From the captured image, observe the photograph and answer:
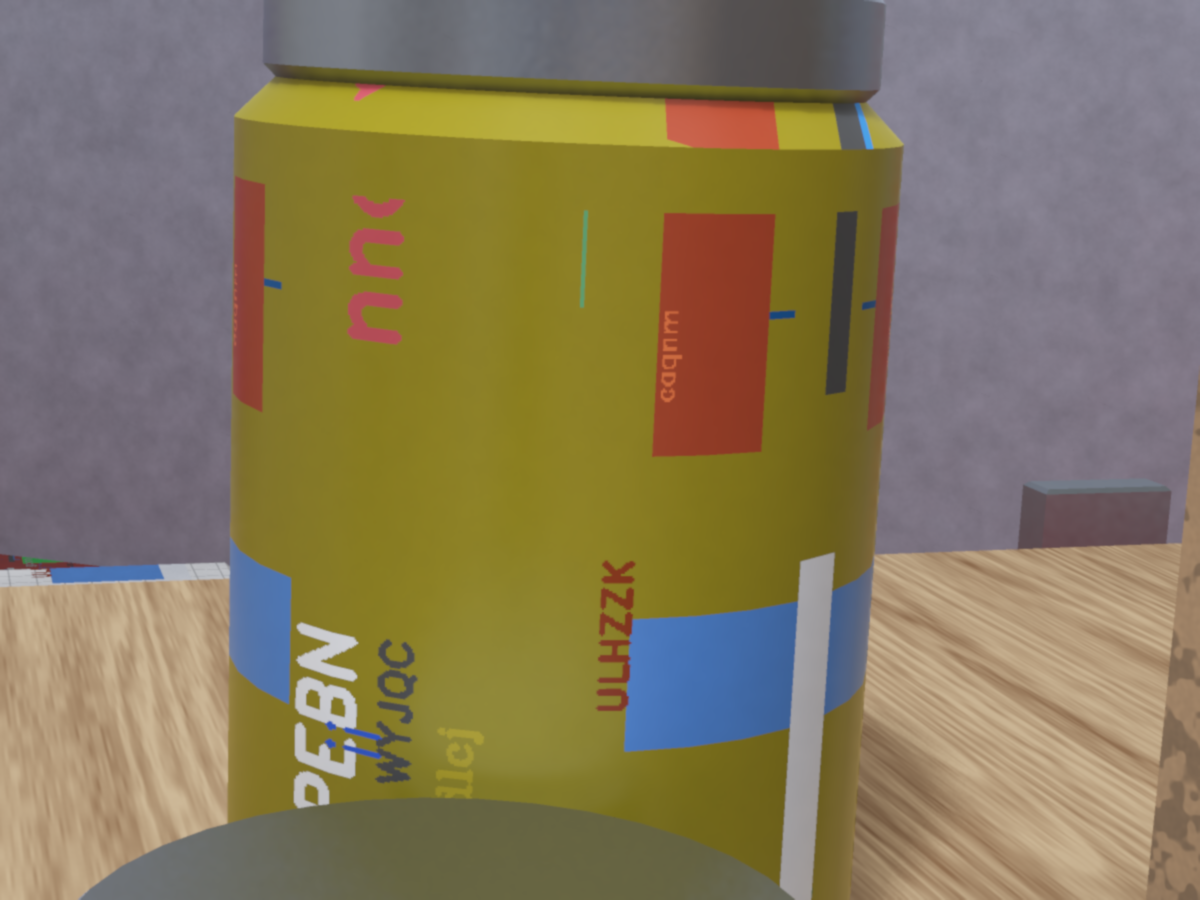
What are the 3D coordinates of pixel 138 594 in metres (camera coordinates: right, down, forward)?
(-0.102, 0.032, 0.455)

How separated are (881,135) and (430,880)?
10.9 cm

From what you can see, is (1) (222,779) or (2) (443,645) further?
(1) (222,779)

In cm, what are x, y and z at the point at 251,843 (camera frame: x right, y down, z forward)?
(-3.9, 4.4, 22.7)

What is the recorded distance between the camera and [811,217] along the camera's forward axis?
0.245 meters

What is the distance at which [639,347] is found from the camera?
23.8 cm

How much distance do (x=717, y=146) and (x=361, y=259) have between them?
0.044m

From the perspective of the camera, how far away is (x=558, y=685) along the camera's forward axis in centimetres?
24.5

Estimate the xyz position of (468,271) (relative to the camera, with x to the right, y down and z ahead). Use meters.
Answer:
(-0.015, -0.021, 0.237)

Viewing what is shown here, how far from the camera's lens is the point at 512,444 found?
239mm

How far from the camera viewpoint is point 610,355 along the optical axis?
23.8 cm

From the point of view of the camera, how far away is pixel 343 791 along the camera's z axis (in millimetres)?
255

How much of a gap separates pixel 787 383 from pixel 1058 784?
0.143 m

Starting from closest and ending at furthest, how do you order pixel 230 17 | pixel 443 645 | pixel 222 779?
pixel 443 645 < pixel 222 779 < pixel 230 17

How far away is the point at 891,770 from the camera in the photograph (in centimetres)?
36.3

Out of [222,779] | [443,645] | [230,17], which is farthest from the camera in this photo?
[230,17]

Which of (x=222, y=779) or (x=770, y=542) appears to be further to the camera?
(x=222, y=779)

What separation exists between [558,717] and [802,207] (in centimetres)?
6.8

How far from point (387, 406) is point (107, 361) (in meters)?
3.575

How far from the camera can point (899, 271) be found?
10.779ft

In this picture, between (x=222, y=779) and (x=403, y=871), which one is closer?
(x=403, y=871)

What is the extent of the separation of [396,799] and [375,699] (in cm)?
1.4

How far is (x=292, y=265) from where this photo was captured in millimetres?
249
